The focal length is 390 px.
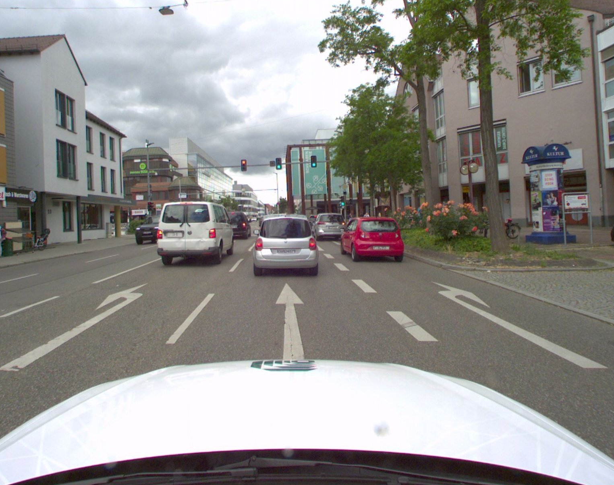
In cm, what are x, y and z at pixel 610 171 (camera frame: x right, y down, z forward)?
(1705, -408, 2335)

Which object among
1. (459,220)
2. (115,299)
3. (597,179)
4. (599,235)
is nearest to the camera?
(115,299)

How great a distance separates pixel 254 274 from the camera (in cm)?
994

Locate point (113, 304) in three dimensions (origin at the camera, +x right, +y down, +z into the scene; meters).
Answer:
(-3.41, 1.06, 6.68)

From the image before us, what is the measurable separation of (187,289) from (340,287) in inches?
127

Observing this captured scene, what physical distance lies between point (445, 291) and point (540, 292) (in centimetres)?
172

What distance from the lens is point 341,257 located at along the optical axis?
546 inches

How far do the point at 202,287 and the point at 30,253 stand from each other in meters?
16.2

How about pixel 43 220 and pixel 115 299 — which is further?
pixel 43 220

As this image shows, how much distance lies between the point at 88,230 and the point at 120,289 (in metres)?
28.1

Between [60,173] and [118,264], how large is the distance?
49.8 feet

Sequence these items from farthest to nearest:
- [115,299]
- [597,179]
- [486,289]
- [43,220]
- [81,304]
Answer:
[597,179] → [43,220] → [486,289] → [115,299] → [81,304]

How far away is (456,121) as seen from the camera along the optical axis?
2899 centimetres

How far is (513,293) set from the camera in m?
7.81

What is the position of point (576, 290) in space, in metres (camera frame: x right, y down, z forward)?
(5.10, 0.87, 8.00)

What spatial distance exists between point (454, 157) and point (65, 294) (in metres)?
27.8

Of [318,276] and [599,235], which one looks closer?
[318,276]

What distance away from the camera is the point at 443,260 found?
12004 mm

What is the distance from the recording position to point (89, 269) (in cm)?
1162

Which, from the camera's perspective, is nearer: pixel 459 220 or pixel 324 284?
pixel 324 284

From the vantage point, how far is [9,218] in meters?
18.6

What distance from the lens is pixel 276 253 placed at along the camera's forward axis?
9.43 metres

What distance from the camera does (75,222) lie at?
29829 millimetres
